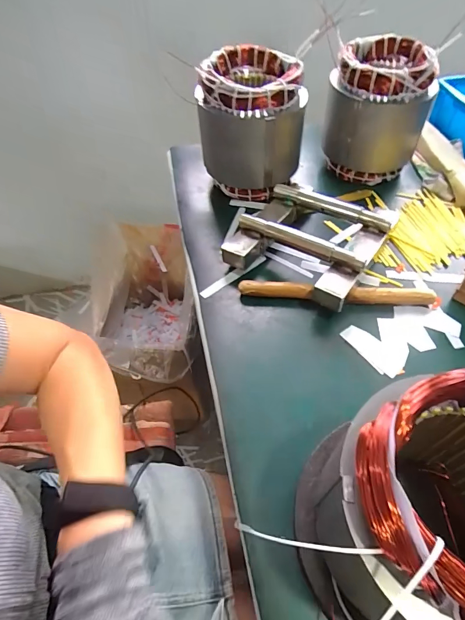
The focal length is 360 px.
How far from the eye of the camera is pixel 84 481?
0.825 feet

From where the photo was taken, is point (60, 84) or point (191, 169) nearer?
point (191, 169)

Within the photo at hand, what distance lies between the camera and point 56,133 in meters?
1.574

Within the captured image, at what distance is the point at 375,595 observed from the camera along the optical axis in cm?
23.6

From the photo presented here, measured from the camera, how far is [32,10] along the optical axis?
3.940 ft

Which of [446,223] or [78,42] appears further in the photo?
[78,42]

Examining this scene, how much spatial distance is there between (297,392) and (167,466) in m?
0.275

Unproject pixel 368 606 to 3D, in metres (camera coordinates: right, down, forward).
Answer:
(0.101, 0.219, 0.236)

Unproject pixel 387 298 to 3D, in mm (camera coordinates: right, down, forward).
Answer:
(204, -10, 450)

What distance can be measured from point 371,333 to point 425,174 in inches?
14.44

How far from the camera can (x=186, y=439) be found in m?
1.097

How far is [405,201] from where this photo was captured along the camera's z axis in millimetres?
586

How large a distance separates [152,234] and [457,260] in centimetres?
87.0

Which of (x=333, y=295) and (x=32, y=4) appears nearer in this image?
(x=333, y=295)

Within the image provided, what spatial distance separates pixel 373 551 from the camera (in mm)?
175

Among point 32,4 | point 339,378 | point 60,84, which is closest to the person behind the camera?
point 339,378

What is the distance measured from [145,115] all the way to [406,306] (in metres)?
1.222

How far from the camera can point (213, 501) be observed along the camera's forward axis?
0.489 meters

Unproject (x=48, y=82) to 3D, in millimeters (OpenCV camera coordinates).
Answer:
(-637, -785, 1404)

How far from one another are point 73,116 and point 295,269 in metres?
1.341

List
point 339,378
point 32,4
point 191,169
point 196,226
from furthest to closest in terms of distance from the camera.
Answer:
point 32,4
point 191,169
point 196,226
point 339,378

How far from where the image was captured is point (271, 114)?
503 millimetres

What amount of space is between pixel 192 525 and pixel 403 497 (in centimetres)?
38.0
